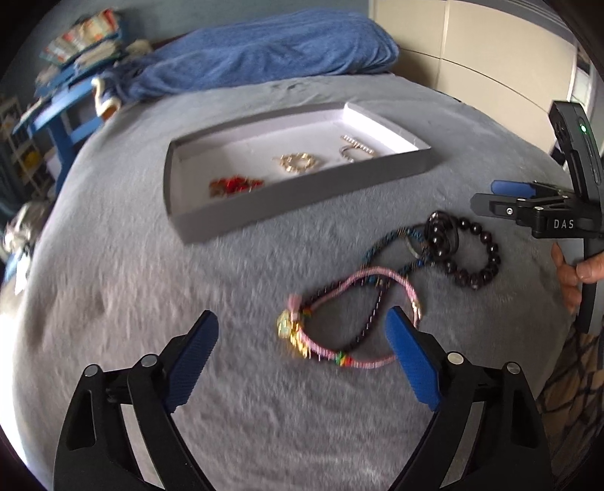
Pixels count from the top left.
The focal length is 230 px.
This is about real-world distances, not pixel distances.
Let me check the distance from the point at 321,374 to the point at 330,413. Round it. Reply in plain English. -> As the crow flies, the point at 321,374 to the point at 330,413 is 1 inch.
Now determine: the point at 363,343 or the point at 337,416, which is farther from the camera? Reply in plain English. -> Depth comparison of the point at 363,343 and the point at 337,416: the farther is the point at 363,343.
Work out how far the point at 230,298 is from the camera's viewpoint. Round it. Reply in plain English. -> Looking through the camera, the point at 230,298 is about 6 inches away.
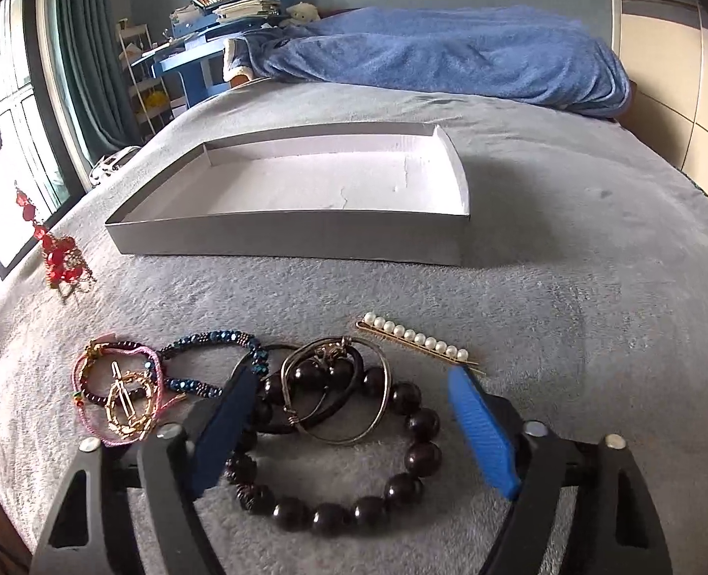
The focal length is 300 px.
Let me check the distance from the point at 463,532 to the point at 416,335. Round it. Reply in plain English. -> As the crow flies, the point at 463,532 to the point at 416,335 is 4 inches.
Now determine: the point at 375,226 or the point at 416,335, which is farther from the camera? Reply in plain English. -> Depth comparison of the point at 375,226 and the point at 416,335: the farther is the point at 375,226.
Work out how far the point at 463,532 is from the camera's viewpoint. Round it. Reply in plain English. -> Looking through the camera, the point at 463,532 is about 3 inches away.
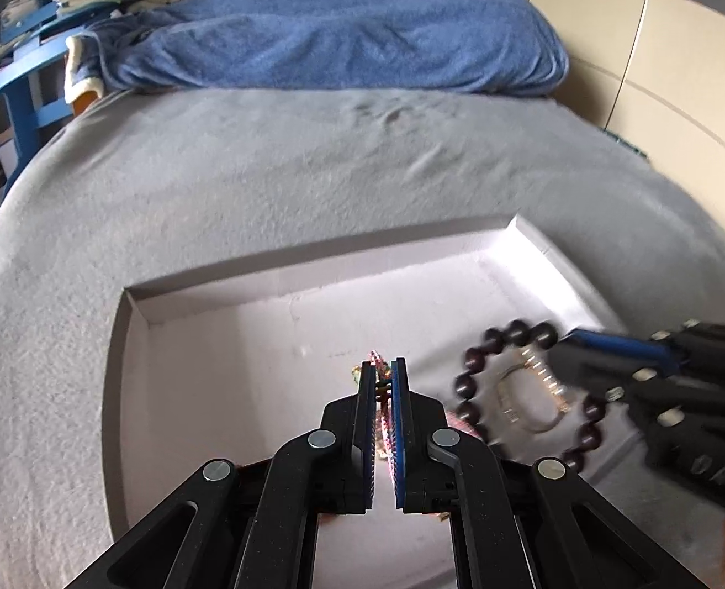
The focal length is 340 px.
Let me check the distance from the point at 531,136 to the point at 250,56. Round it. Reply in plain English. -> As the crow flies, the point at 531,136 to the point at 250,56 is 26 inches.
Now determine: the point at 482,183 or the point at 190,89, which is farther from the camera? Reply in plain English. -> Depth comparison of the point at 482,183 and the point at 190,89: the farther is the point at 190,89.
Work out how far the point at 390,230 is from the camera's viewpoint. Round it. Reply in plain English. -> Looking through the camera, the point at 390,230 is about 9 inches away.
